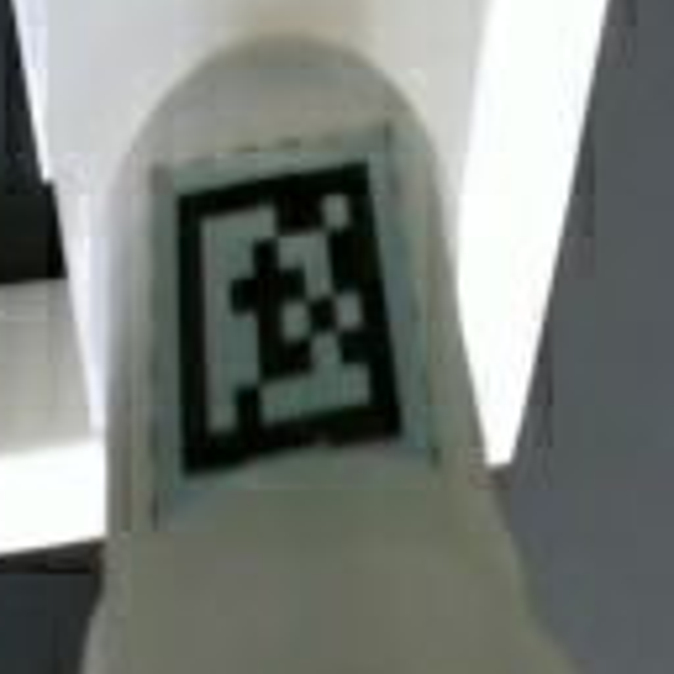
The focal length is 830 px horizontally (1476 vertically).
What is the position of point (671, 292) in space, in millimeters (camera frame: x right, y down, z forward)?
(88, -6, 231)

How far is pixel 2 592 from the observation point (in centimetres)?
23.8

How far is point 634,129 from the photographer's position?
205 millimetres

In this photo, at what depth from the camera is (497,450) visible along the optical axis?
0.657 feet

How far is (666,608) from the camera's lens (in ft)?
0.977

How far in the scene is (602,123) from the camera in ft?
0.666

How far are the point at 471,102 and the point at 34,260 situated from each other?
0.103 metres

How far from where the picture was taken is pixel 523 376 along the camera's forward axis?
189 millimetres

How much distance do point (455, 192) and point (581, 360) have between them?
0.289 feet

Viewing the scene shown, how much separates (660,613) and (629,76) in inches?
5.56

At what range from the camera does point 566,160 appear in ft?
0.536

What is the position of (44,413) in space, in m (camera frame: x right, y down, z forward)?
(-0.063, 0.009, 0.176)

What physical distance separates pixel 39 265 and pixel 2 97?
2.7cm

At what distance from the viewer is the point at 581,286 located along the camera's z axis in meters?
0.225

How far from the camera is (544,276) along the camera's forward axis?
6.95 inches

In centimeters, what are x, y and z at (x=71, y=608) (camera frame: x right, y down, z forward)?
(-8.1, 4.7, 24.7)
